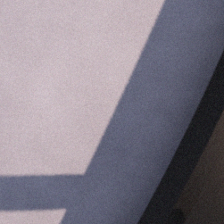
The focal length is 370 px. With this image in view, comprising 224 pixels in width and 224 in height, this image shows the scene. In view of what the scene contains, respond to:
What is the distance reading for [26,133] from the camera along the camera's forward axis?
0.432 feet

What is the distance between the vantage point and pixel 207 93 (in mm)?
136

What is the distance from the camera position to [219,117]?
0.121m

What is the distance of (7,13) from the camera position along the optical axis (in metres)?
0.123

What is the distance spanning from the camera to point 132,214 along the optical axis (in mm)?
145

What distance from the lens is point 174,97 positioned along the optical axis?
140mm

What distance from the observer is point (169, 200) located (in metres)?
0.128

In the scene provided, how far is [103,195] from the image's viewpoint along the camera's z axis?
0.141 m
